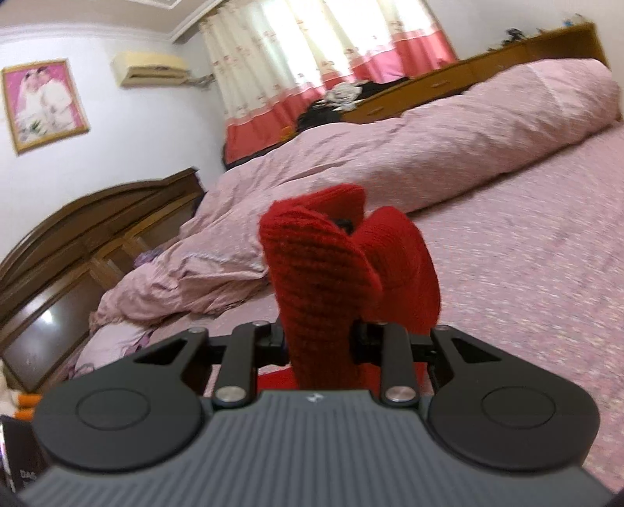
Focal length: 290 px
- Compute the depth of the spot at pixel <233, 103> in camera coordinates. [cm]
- approximately 247 cm
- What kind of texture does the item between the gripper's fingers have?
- It has a ribbed, knitted texture.
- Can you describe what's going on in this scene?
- A gripper is holding a red knitted item in front of a bed with pink bedding. Behind the bed there is a curtained window and a long wooden surface with things on it. A framed picture and an air conditioner hang on the white wall to the left.
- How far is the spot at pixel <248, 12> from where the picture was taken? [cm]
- approximately 214 cm
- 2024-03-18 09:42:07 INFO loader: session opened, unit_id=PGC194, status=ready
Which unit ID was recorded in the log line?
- The recorded unit ID is PGC194.
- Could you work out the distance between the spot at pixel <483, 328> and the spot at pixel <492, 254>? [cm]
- approximately 14 cm
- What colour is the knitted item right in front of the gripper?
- The knitted item is bright red.
